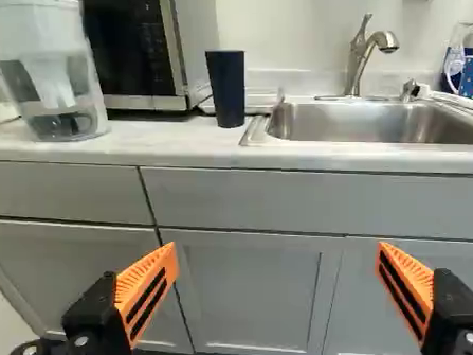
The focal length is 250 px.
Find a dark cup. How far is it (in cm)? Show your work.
Position in the image: (225, 63)
Endpoints: (211, 89), (244, 88)
Span in pixels = √((244 − 211)² + (89 − 88)²) = 33 px
Physical span ≈ 7.7 cm
Distance = focal length × physical span / span in pixels = 250 × 7.7 / 33 = 58.3 cm
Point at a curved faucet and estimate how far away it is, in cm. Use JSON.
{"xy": [362, 47], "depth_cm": 80.8}
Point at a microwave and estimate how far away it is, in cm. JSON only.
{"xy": [150, 20], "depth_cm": 56.2}
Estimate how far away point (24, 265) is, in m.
0.661
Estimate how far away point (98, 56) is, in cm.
60.9
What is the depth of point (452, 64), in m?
0.842
